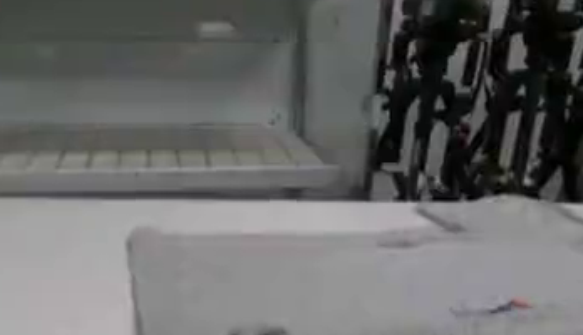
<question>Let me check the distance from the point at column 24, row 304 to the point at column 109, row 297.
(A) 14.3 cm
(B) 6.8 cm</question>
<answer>(B)</answer>
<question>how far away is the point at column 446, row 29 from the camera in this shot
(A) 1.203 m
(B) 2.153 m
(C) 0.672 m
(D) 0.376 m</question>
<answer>(A)</answer>
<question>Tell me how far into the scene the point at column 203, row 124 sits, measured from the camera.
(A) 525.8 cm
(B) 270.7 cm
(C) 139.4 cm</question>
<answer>(C)</answer>
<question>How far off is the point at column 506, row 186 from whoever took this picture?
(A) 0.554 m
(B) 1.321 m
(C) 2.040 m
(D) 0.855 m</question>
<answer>(B)</answer>
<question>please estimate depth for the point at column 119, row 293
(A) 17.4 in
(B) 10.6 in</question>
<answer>(A)</answer>
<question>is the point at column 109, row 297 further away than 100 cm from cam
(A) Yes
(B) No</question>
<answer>(B)</answer>
